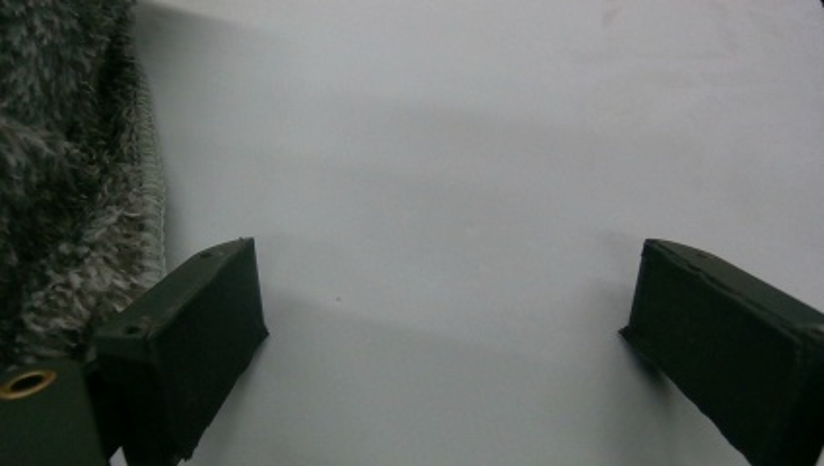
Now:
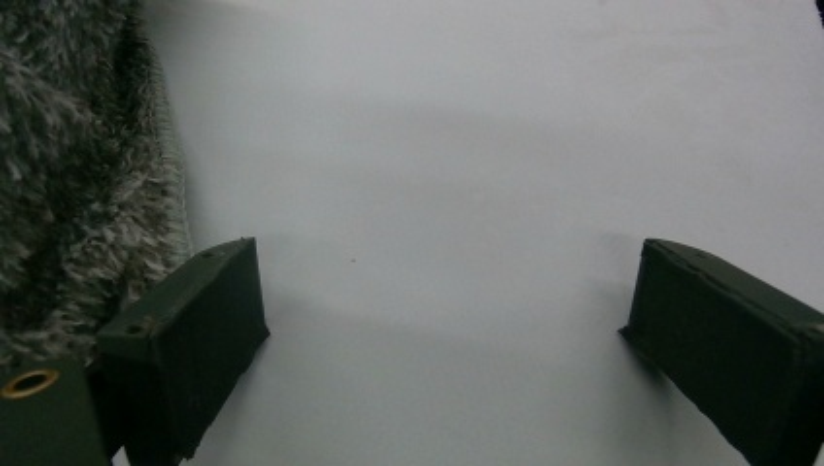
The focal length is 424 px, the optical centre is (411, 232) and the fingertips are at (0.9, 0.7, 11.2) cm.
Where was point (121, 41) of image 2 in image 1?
[106, 62]
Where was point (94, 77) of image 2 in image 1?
[73, 104]
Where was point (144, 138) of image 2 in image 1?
[124, 167]
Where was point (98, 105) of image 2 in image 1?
[77, 131]
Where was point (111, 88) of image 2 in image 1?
[94, 111]
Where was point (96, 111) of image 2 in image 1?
[74, 138]
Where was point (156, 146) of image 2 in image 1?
[137, 175]
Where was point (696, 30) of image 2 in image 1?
[704, 53]
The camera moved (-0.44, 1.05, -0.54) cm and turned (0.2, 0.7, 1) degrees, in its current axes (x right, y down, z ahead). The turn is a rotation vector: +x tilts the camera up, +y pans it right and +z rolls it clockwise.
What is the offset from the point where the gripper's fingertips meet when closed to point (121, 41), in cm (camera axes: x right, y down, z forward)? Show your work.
In image 1: (106, 62)
Lens distortion: small
Corrected for the turn = (106, 62) rotated by (-0.2, -0.7, -1) degrees = (96, 68)
Parallax in y = 68 - 41 = 27 px
Pixels from centre = 68 - 232 = -164 px
Depth = (focal length * move down - pixels from centre * move ahead) / parallax = (424 * 1.05 - (-164) * (-0.54)) / 27 = (445.2 - 88.56) / 27 = 356.64 / 27 = 13.2 cm
Right of the camera = (x - centre x) * depth / focal length = (121 - 411) * 13.2 / 424 = -9.0 cm
Down from the camera = (y - centre y) * depth / focal length = (41 - 232) * 13.2 / 424 = -5.9 cm
Offset = (right, down, depth) - fingertips = (-9.0, -5.9, 13.2) - (0.9, 0.7, 11.2) = (-9.9, -6.6, 2.0) cm
If I closed now, would that point be between the fingertips? no
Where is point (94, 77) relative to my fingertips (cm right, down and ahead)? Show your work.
In image 1: (73, 104)
Lens distortion: small
Corrected for the turn = (73, 104) rotated by (-0.2, -0.7, -1) degrees = (63, 110)
Parallax in y = 110 - 77 = 33 px
Pixels from centre = 110 - 232 = -122 px
Depth = (focal length * move down - pixels from centre * move ahead) / parallax = (424 * 1.05 - (-122) * (-0.54)) / 33 = (445.2 - 65.88) / 33 = 379.32 / 33 = 11.5 cm
Right of the camera = (x - centre x) * depth / focal length = (94 - 411) * 11.5 / 424 = -8.6 cm
Down from the camera = (y - centre y) * depth / focal length = (77 - 232) * 11.5 / 424 = -4.2 cm
Offset = (right, down, depth) - fingertips = (-8.6, -4.2, 11.5) - (0.9, 0.7, 11.2) = (-9.5, -4.9, 0.3) cm
If I closed now, would that point be between the fingertips? no
